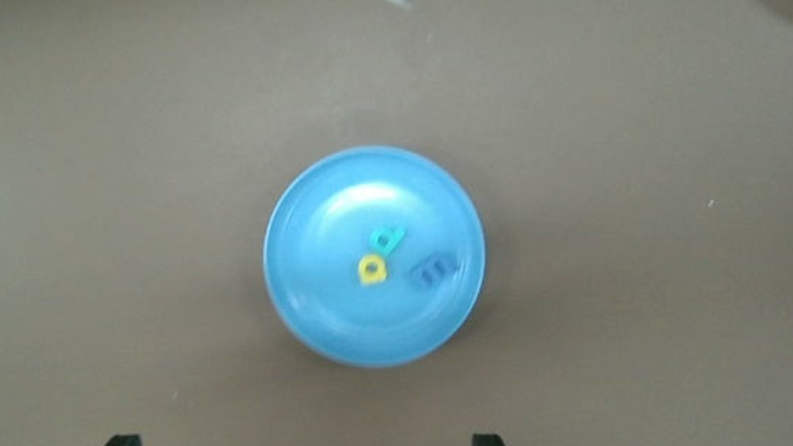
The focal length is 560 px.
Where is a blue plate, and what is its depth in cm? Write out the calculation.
Position in the image: (373, 251)
Edge pixels: (264, 256), (484, 256)
Span in the image = 484 - 264 = 220 px
Physical span ~ 19.7 cm
Depth = focal length * physical span / span in the image = 560 * 19.7 / 220 = 50.1 cm
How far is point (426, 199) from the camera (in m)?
0.504
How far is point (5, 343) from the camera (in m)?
0.548
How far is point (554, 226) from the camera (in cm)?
51.1
